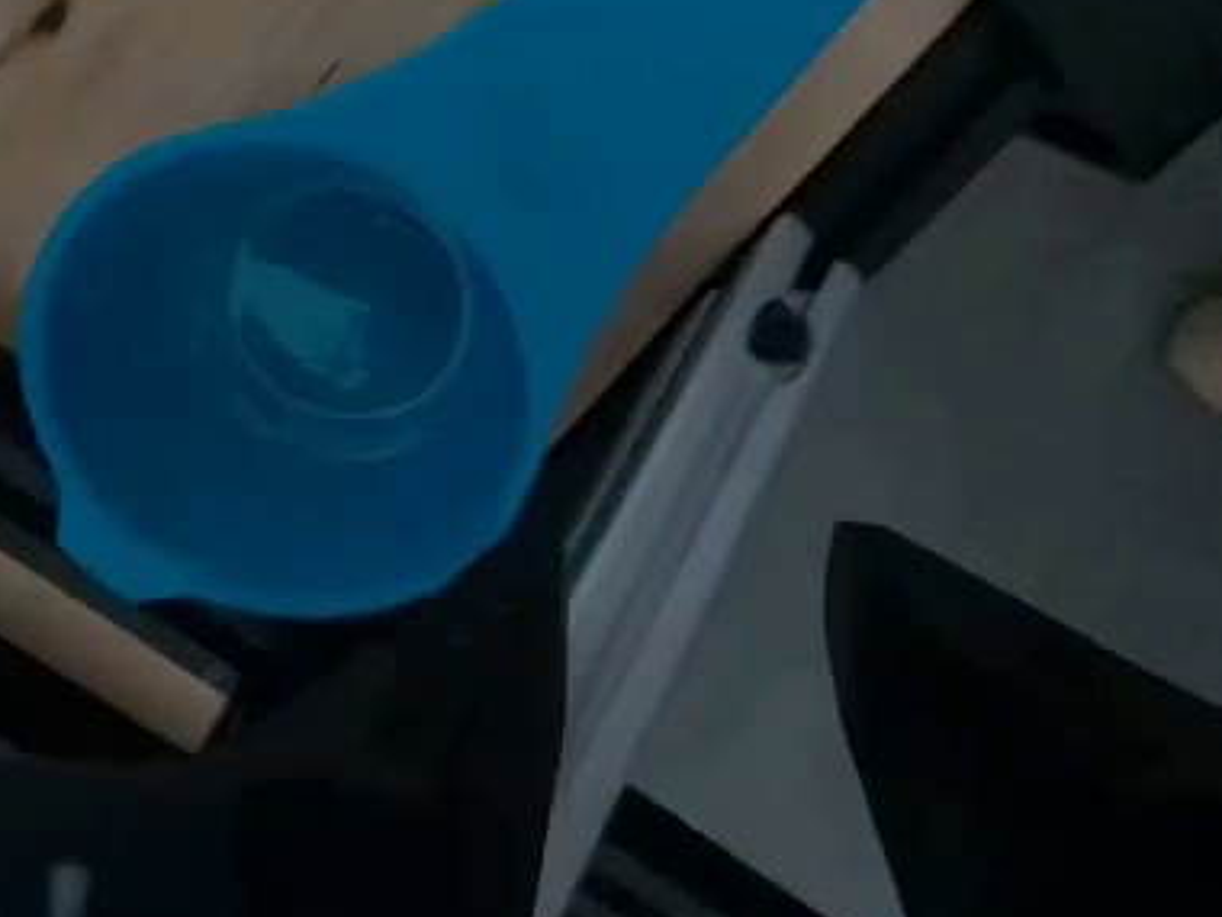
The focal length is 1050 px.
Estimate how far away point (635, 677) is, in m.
0.144
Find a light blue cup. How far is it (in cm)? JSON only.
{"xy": [326, 284], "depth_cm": 17.2}
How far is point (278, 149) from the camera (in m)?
0.131
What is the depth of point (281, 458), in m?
0.175
